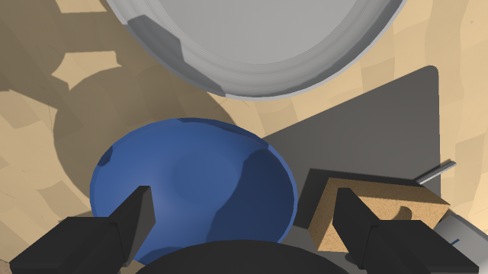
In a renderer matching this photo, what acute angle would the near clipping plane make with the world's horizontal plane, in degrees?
24
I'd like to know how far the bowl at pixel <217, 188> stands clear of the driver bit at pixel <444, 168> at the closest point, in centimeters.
16
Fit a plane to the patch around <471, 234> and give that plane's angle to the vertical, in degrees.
6
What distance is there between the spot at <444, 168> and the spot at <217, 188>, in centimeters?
24
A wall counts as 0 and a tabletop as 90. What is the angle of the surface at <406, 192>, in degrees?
0
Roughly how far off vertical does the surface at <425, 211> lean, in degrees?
90
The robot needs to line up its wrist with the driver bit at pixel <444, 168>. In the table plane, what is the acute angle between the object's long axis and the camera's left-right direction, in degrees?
38
